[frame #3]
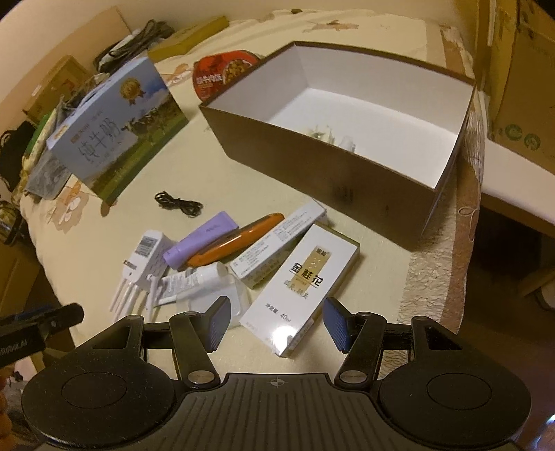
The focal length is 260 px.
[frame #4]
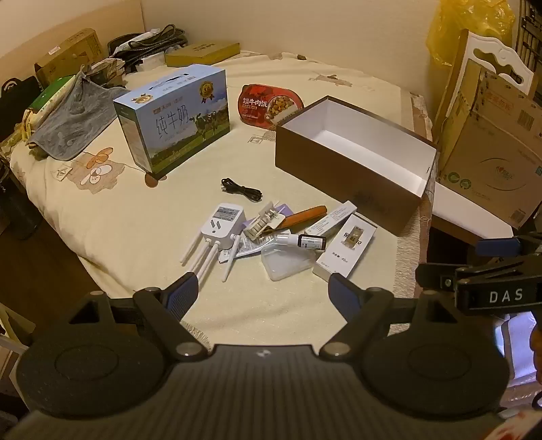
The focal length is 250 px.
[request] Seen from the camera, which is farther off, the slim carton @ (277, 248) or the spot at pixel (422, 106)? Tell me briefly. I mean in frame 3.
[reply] The spot at pixel (422, 106) sits farther back.
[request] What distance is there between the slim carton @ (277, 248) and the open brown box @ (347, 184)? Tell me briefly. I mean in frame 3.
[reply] Roughly 10.3 centimeters.
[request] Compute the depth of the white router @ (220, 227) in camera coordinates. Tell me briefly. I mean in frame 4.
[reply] Roughly 45.4 centimeters from the viewpoint.
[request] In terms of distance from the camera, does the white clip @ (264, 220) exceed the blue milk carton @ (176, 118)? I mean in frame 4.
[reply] No
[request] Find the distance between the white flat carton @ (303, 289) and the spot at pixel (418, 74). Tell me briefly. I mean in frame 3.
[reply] 35.8 centimeters or so.
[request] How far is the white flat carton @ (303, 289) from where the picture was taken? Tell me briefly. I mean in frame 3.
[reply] That's 25.9 centimeters.
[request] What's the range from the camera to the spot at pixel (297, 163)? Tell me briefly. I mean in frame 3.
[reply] Estimated at 30.2 centimeters.
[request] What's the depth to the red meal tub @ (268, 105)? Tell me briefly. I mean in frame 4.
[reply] I'd say 69.3 centimeters.
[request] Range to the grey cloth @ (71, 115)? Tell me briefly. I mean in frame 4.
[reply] 75.2 centimeters or so.
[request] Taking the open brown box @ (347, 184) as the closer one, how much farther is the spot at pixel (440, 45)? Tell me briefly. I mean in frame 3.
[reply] Roughly 20.6 centimeters farther from the camera.
